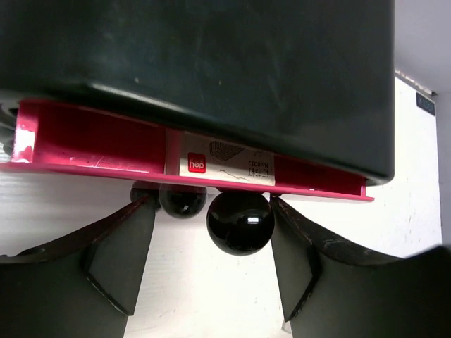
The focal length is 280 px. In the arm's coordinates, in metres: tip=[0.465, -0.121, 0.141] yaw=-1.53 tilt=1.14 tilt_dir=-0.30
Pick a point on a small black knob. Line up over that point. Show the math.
Small black knob: at (240, 217)
Going straight down, the gripper lands at: (210, 202)
Gap right in the image: about -0.004 m
Gap up in the image: about -0.007 m
Image right, in the arm's axes = (cos(yaw), sin(yaw)) = (cos(-1.53), sin(-1.53)) = (0.041, -0.999)
Image up, in the arm's axes = (-sin(yaw), cos(yaw)) = (0.999, 0.041)
Move = gap right * image right + gap up * image up = -0.004 * (0.041, -0.999) + (-0.007) * (0.999, 0.041) = (-0.007, 0.004) m
Target = tip + move = (0.465, -0.121) + (-0.007, 0.004) = (0.458, -0.117) m
Distance to move = sqrt((-0.007)^2 + 0.004^2) = 0.008 m
Lined up before the move (within 0.02 m)? 0.008 < 0.02, so yes
